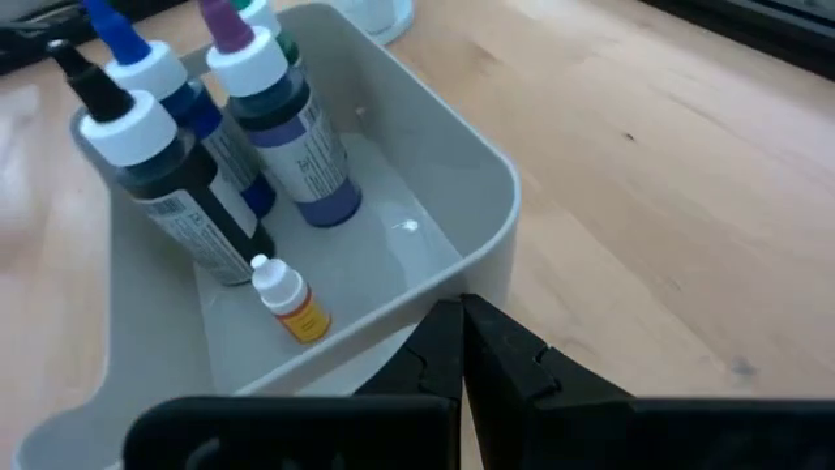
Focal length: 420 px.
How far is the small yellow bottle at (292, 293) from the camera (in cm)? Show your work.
Real size ≈ 1.7 cm
Edges: (270, 311), (305, 283)
Apparent size = sqrt((305 - 270)^2 + (311 - 283)^2) = 45 px
Depth = focal length * real size / apparent size = 420 * 1.7 / 45 = 15.9 cm
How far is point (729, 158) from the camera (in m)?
0.21
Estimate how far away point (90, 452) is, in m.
0.11
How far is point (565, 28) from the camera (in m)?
0.30
